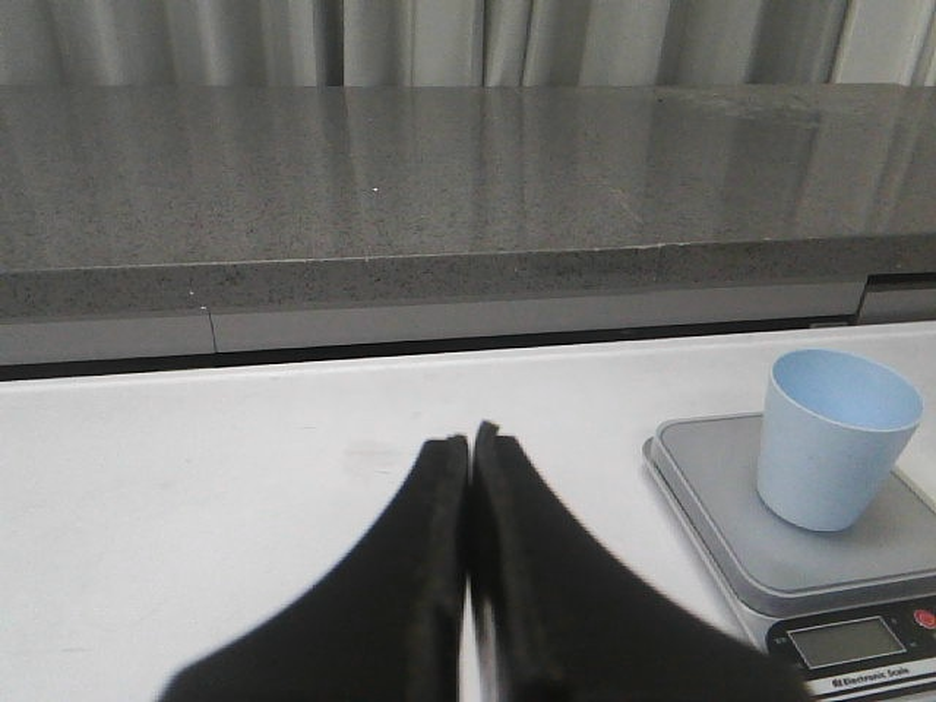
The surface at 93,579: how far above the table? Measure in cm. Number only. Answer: 0.0
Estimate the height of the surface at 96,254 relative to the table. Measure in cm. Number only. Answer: 9.6
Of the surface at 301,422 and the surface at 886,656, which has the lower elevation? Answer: surface at 301,422
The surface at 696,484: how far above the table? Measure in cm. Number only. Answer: 3.7
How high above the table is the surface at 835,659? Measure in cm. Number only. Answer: 2.7
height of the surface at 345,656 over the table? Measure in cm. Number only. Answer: 28.4
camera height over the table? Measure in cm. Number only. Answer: 34.0
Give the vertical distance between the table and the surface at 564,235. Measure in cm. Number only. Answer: 9.7
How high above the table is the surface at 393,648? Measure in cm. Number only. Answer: 28.3
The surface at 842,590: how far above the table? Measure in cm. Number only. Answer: 3.9
